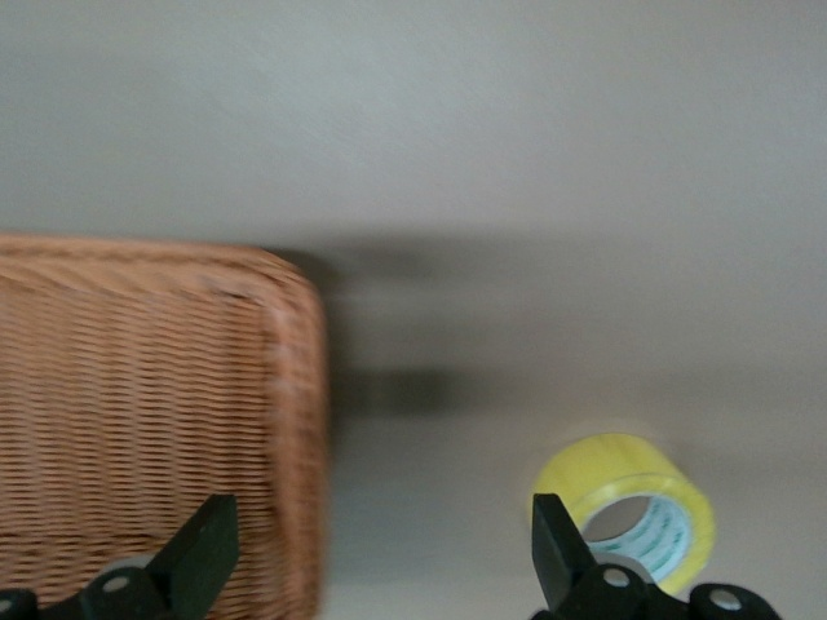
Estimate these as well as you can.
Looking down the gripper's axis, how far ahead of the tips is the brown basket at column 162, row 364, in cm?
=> approximately 13.9 centimeters
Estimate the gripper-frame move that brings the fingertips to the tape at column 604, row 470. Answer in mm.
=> right 128 millimeters, down 49 millimeters, forward 148 millimeters
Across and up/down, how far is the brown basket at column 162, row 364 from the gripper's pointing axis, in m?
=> left 0.144 meters, up 0.020 meters
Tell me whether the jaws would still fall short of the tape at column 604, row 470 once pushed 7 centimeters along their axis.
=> yes
